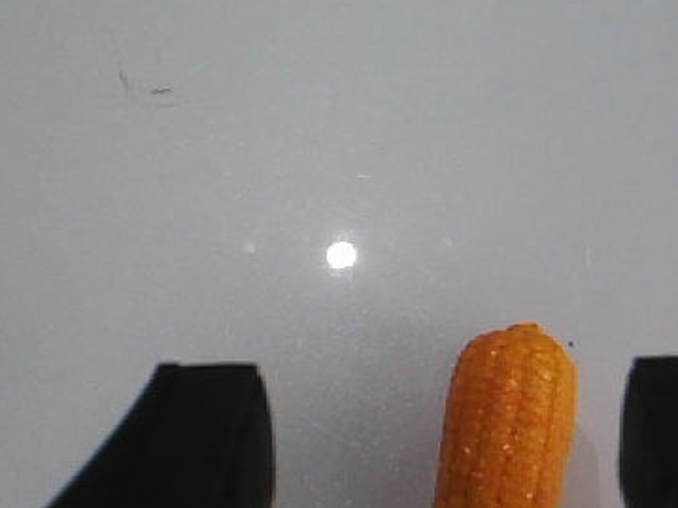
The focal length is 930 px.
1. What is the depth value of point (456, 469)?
12.0 inches
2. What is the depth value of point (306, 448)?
14.3 inches
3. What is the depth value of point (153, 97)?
18.3 inches
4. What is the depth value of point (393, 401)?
14.4 inches
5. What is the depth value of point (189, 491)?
3.7 inches
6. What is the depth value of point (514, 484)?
11.7 inches
